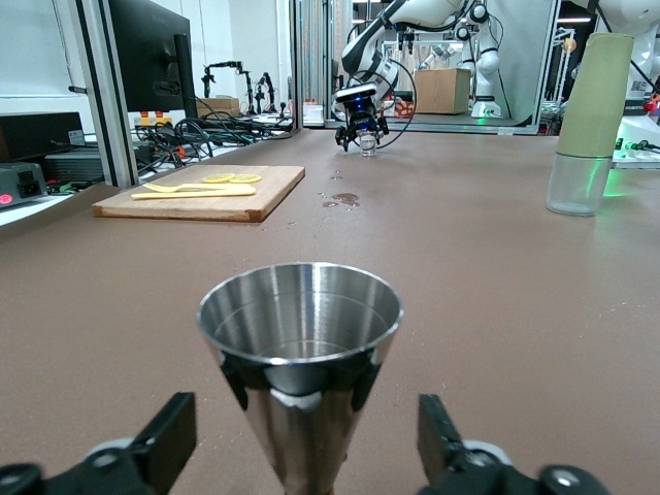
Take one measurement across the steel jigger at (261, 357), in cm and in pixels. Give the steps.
Actual size ≈ 4.2 cm
Endpoints: (202, 334), (367, 399)
Apparent size = √((367 - 202)² + (399 - 334)²) = 177 px
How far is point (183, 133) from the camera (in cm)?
111.7
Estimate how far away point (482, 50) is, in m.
2.708
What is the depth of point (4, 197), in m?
0.587
